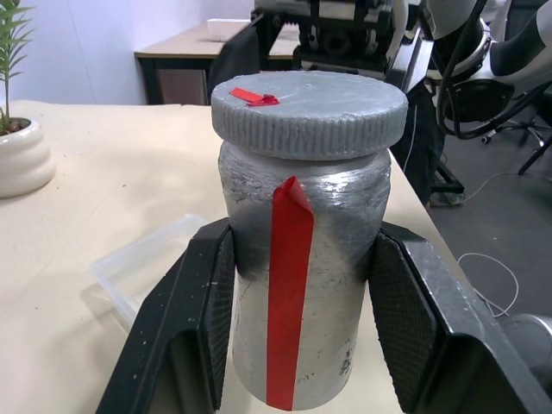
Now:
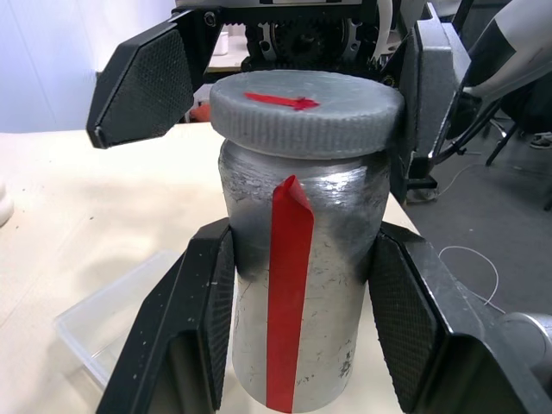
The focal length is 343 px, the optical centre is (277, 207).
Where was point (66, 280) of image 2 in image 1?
[100, 237]
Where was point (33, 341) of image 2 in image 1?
[70, 284]
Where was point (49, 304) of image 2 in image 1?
[85, 255]
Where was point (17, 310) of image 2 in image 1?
[57, 257]
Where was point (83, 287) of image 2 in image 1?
[115, 244]
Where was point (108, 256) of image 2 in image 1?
[138, 219]
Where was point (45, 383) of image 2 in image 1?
[79, 319]
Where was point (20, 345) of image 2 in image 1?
[59, 286]
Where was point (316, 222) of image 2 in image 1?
moved
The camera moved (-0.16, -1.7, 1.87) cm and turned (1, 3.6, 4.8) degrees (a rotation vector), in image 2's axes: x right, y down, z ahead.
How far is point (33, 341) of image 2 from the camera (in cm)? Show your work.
Match in image 1: (70, 284)
Lens distortion: too large to triangulate
Depth by eye ≈ 27.1 cm
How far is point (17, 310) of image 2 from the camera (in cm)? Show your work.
Match in image 1: (57, 257)
Lens distortion: too large to triangulate
Depth by eye ≈ 29.9 cm
